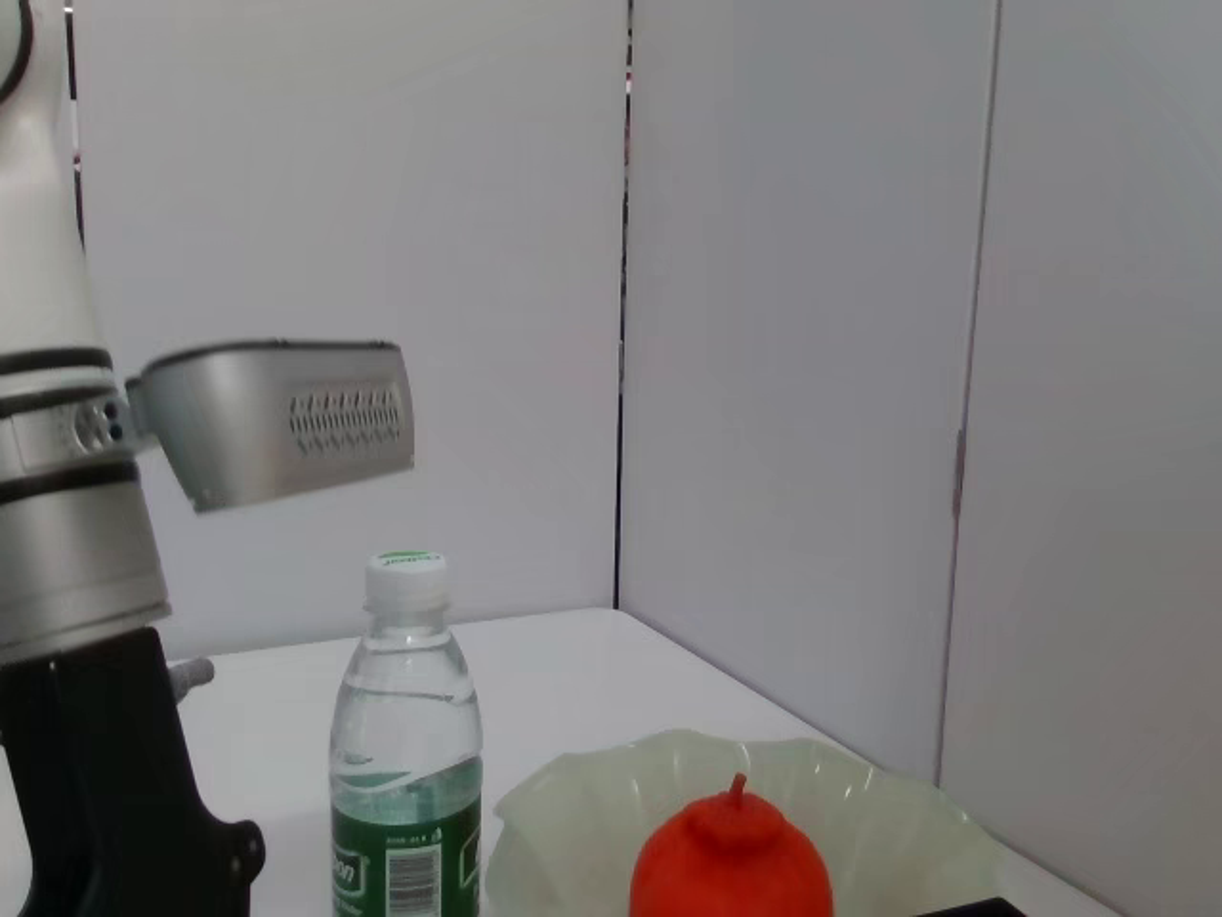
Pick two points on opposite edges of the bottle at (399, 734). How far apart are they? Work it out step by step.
Real span ≈ 5.7 cm
Edge pixels: (331, 734), (480, 734)
Span in the image = 480 - 331 = 149 px
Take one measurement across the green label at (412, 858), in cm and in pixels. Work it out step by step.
Real span ≈ 5.7 cm
Edge pixels: (333, 858), (480, 858)
Span in the image = 480 - 333 = 147 px
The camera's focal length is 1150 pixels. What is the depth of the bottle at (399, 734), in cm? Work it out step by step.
Distance = focal length × real span / span in the image = 1150 × 5.7 / 149 = 44.0 cm
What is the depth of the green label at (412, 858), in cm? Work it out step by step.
Distance = focal length × real span / span in the image = 1150 × 5.7 / 147 = 44.6 cm
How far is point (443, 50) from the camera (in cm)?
84.3
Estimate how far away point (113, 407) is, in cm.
34.4
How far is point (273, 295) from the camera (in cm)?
82.5
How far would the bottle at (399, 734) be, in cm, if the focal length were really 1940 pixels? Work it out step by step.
Distance = focal length × real span / span in the image = 1940 × 5.7 / 149 = 74.2 cm
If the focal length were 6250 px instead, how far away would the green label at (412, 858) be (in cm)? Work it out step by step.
Distance = focal length × real span / span in the image = 6250 × 5.7 / 147 = 242.3 cm
